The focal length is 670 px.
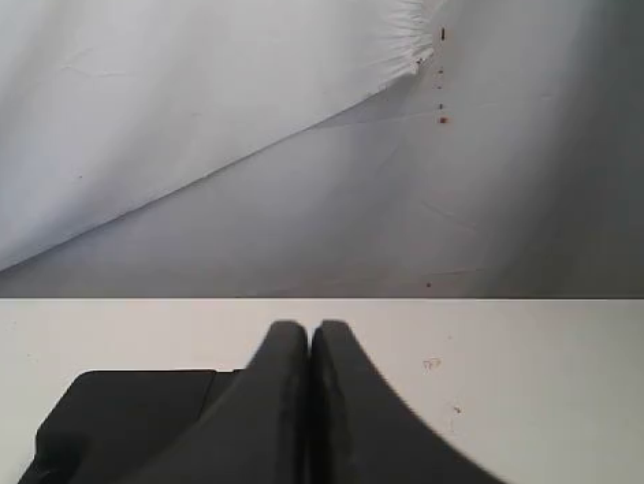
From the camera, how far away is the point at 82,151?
89.8cm

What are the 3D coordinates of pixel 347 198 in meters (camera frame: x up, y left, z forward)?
(0.061, -0.036, 0.944)

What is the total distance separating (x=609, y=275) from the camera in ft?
3.195

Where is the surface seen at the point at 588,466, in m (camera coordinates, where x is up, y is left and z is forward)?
(-0.148, -0.176, 0.462)

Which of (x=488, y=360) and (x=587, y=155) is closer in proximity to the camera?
(x=488, y=360)

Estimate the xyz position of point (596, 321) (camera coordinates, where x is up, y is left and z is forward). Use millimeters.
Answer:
(-75, -257, 649)

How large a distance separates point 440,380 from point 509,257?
46.1 cm

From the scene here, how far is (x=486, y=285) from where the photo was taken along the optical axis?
0.991 metres

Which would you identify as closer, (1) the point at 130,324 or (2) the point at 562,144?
(1) the point at 130,324

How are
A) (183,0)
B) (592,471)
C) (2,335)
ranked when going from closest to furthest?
(592,471)
(2,335)
(183,0)

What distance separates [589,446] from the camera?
0.481 meters

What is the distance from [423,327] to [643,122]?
1.573 feet

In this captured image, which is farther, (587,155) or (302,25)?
(587,155)

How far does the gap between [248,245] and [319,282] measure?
118mm

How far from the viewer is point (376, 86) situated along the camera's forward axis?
34.83 inches

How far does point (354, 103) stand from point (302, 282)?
273 millimetres

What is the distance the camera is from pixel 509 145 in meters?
0.920

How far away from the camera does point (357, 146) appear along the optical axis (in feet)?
3.009

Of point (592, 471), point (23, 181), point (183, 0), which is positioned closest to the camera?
point (592, 471)

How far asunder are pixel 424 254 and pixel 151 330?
1.498 feet

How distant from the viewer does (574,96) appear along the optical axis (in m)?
0.894

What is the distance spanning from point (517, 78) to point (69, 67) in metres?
0.584

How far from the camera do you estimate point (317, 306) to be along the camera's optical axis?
0.684m
